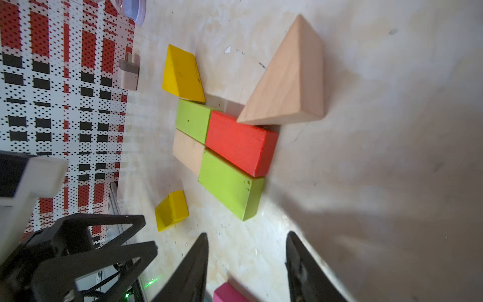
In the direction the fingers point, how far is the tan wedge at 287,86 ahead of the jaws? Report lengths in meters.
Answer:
0.018 m
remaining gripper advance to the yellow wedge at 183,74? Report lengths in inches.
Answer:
4.5 in
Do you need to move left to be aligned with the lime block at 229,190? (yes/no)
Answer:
yes
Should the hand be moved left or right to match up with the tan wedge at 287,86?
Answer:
right
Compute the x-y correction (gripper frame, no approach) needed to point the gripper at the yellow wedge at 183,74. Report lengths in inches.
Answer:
left: 2.3 in / up: 2.9 in
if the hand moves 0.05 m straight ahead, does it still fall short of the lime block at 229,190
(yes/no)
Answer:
no
